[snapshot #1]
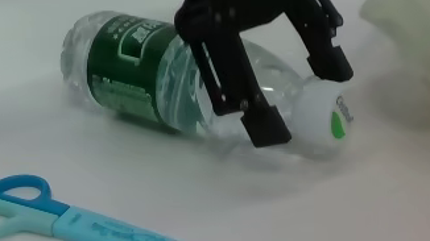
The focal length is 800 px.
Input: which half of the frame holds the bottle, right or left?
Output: left
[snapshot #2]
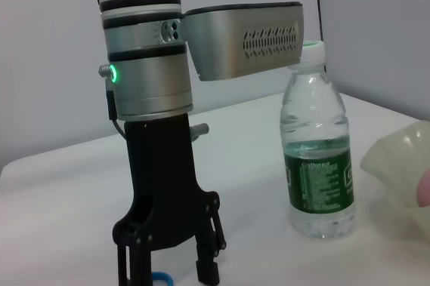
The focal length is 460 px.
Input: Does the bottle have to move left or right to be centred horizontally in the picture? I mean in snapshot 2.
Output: left
